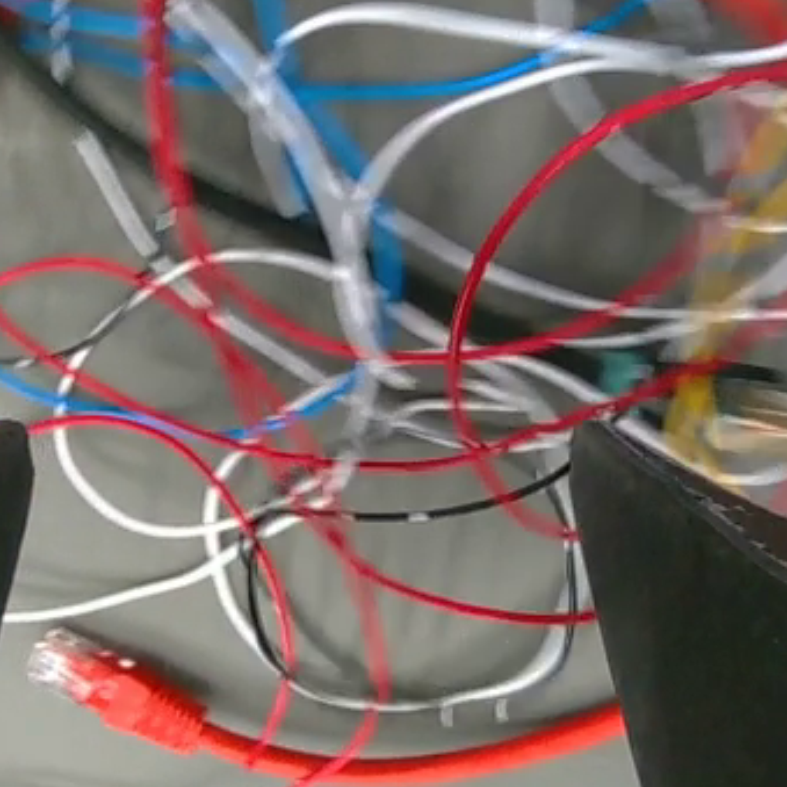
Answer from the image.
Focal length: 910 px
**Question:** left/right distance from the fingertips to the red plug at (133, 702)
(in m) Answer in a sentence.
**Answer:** The lateral offset of the red plug at (133, 702) from the gripper fingertips is 0.040m to the left.

